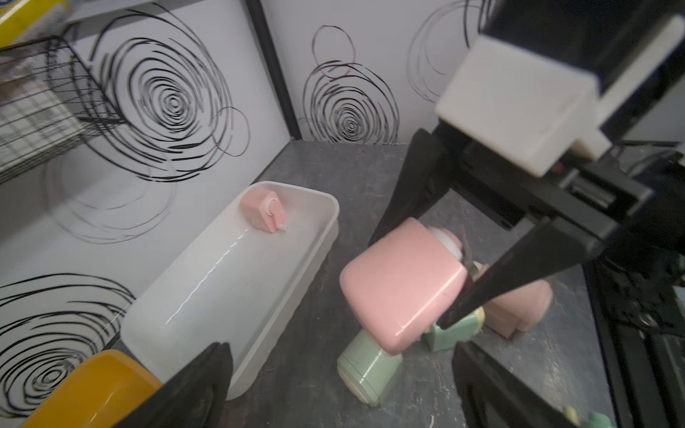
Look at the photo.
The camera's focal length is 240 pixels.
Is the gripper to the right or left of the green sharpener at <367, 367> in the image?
left
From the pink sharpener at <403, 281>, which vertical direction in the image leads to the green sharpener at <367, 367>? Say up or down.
down
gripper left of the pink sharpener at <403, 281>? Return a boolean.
True
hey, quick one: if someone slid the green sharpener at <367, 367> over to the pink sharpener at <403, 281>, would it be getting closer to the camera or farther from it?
closer
